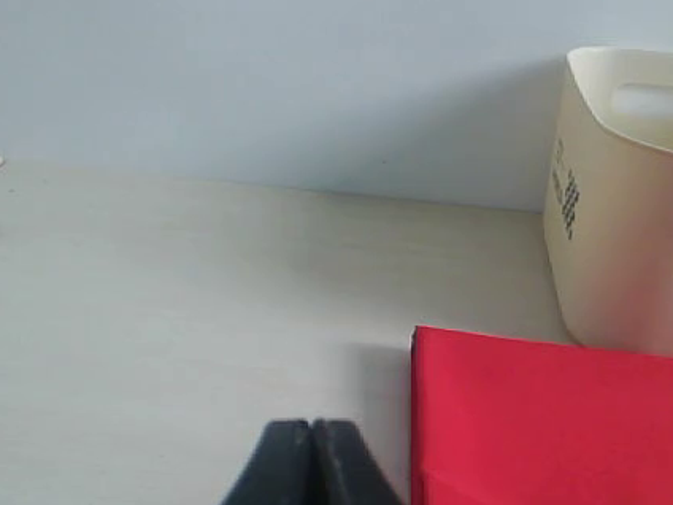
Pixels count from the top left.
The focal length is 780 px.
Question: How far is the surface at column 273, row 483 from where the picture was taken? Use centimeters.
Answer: 9.3cm

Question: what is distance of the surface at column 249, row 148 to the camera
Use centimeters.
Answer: 68.8cm

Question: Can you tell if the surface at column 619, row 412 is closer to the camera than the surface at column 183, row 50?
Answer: yes

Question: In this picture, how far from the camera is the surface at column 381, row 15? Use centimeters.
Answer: 62.7cm

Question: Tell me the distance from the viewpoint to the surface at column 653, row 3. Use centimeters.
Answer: 60.6cm

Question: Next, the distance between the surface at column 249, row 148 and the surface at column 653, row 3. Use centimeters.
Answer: 33.8cm

